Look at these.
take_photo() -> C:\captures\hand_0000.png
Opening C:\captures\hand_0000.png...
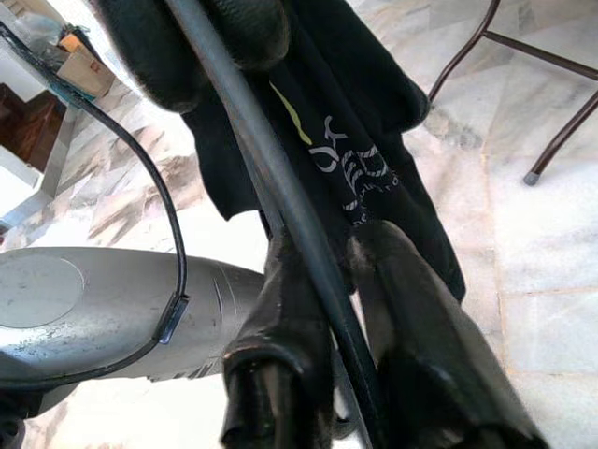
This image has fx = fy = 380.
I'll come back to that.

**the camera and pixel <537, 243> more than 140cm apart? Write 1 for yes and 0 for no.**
0

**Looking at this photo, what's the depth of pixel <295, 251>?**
Its depth is about 7.7cm.

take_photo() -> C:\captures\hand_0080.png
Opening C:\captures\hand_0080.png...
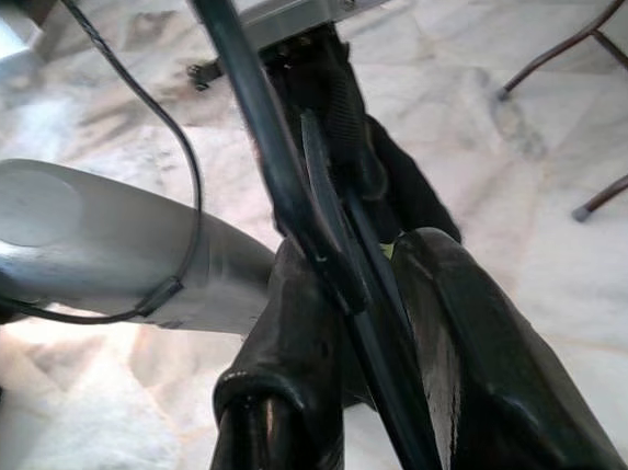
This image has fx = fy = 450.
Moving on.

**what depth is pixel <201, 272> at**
The depth is 30.9cm.

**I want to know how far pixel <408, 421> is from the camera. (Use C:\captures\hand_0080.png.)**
It's roughly 7.6cm from the lens.

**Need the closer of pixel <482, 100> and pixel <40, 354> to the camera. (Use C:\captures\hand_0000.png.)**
It looks like pixel <40, 354> is nearer.

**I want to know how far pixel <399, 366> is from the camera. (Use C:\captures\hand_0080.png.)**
Roughly 8.2cm.

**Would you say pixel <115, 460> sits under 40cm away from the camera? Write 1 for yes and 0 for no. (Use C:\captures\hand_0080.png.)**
0

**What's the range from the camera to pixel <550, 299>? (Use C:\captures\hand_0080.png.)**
Somewhere near 78.0cm.

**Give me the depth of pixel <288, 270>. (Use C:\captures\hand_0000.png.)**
Around 7.2cm.

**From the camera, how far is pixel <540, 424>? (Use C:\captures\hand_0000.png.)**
It's roughly 60.2cm from the lens.

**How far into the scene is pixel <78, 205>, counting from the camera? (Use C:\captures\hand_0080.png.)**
The depth is 25.9cm.

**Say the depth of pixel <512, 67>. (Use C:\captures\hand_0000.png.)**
102.4cm.

